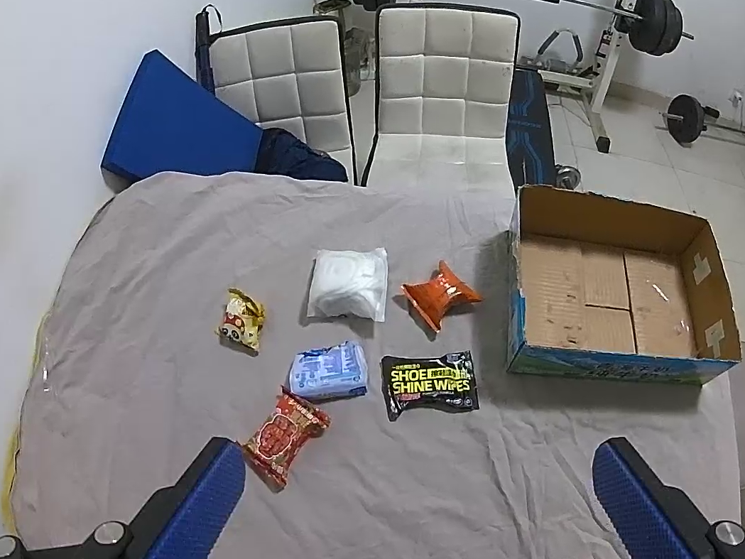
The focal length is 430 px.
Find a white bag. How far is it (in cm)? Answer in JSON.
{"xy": [347, 284], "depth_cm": 62.5}
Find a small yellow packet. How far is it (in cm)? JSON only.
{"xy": [243, 319], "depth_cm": 61.8}
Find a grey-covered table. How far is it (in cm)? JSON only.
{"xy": [413, 506], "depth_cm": 50.1}
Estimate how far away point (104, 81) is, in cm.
64.3
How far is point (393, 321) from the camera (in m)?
0.635
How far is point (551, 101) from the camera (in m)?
2.009
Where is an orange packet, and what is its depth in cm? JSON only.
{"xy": [439, 294], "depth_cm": 63.3}
